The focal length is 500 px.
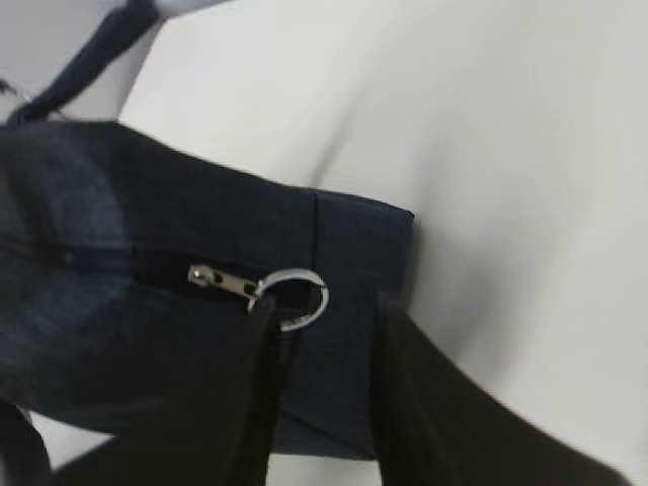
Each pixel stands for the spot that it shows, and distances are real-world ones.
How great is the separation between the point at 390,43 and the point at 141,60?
0.619m

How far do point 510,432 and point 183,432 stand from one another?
0.142 feet

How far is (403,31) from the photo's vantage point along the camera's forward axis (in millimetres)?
359

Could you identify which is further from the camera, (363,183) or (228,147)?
(228,147)

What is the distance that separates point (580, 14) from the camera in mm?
256

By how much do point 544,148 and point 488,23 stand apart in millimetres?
101

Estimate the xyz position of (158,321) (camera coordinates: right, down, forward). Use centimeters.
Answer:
(-5.7, 3.3, 17.0)

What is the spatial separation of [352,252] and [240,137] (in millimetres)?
295

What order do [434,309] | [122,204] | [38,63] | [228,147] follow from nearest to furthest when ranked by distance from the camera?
[122,204], [434,309], [228,147], [38,63]

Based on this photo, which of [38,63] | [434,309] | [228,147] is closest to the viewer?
[434,309]

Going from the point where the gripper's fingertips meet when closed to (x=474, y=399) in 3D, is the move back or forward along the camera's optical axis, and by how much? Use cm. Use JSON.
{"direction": "back", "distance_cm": 4.5}

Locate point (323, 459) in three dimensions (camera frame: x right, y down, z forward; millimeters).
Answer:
(-2, 134, 285)

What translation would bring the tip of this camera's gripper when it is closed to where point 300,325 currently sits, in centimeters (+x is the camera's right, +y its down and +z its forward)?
(-0.9, 1.5, 7.6)

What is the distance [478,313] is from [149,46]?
31.11 inches

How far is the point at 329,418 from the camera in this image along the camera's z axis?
0.746 ft

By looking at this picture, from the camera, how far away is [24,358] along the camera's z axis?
6.65 inches

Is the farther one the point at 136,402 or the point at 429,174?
the point at 429,174

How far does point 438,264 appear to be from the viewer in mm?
267

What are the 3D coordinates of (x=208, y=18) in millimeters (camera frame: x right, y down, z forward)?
(-162, -282, 686)

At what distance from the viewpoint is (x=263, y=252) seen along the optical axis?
19.3 cm

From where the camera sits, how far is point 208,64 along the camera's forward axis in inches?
24.72

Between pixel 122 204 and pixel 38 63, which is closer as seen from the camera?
pixel 122 204

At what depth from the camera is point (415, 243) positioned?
28.3 cm

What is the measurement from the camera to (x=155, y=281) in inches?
6.67

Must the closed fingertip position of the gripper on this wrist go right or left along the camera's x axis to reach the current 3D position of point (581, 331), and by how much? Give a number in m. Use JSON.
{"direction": "right", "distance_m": 0.105}

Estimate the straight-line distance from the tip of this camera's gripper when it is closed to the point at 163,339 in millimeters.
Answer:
76
